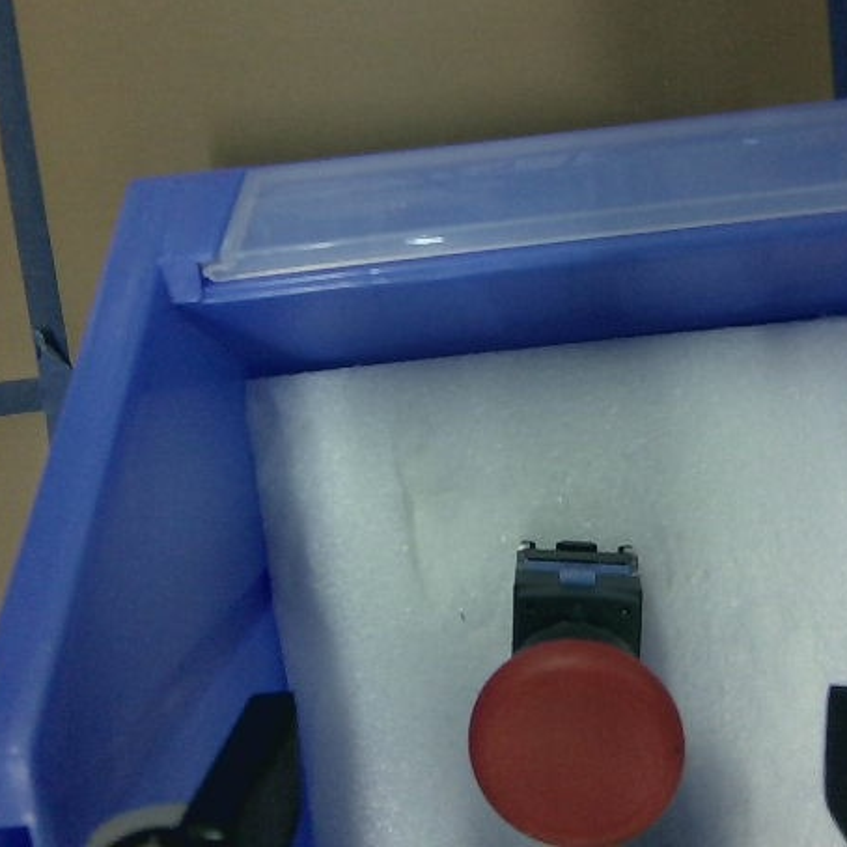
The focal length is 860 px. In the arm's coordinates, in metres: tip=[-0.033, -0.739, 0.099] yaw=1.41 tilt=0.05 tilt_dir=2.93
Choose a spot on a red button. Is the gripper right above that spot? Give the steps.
Red button: at (577, 743)
Going straight down, the gripper lands at: (555, 712)
Offset right in the image ≈ 0.002 m
Offset up in the image ≈ -0.003 m
Image right, in the arm's axes = (cos(yaw), sin(yaw)) = (cos(1.41), sin(1.41)) = (0.160, 0.987)
Image up, in the arm's axes = (-sin(yaw), cos(yaw)) = (-0.987, 0.160)
Move = offset right × image right + offset up × image up = 0.002 × (0.160, 0.987) + (-0.003) × (-0.987, 0.160) = (0.003, 0.001) m
New position = tip + move = (-0.033, -0.739) + (0.003, 0.001) = (-0.030, -0.738) m
Length of the move = √(0.003² + 0.001²) = 0.003 m
Lined up (within 0.02 m)? 0.003 < 0.02, so yes
